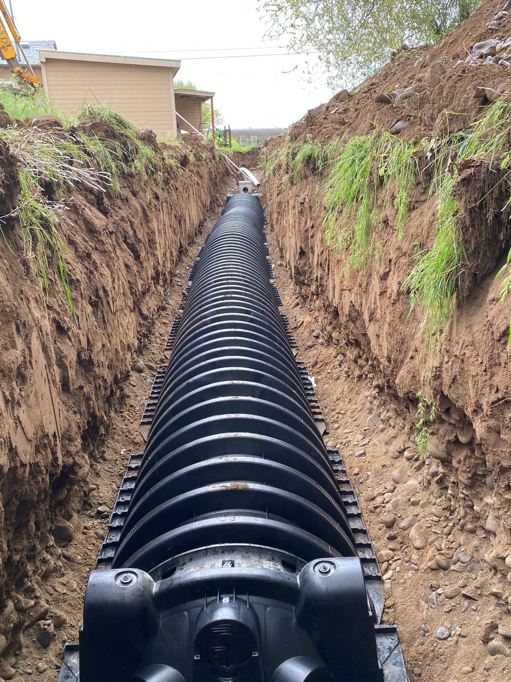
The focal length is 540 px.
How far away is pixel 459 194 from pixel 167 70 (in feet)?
55.9

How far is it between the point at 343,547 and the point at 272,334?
2342 millimetres

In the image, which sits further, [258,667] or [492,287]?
[492,287]

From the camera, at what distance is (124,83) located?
17452 millimetres

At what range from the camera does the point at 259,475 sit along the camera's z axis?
2.55 m

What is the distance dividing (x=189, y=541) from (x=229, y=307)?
2778mm

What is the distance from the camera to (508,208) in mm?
2431

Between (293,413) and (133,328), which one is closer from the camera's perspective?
(293,413)

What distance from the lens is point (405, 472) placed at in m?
3.42

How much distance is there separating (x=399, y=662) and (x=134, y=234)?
208 inches

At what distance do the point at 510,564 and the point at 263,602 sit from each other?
3.69 feet

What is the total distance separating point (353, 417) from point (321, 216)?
8.39ft

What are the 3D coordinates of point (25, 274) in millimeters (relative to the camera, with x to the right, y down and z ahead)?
(-1303, -373, 3155)

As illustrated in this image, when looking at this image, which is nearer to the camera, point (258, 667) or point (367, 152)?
point (258, 667)

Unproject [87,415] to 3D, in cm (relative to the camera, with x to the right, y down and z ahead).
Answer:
(-123, 55, 399)

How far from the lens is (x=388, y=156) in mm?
3801

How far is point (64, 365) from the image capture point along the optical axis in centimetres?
359

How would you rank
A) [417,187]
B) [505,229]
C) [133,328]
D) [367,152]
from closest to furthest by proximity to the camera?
1. [505,229]
2. [417,187]
3. [367,152]
4. [133,328]

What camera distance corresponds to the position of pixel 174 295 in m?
8.46

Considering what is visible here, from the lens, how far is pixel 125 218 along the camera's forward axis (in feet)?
20.4

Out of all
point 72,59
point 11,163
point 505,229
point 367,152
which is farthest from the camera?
point 72,59

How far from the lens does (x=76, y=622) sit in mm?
2781

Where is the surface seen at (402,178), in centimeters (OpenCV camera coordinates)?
(96, -105, 355)
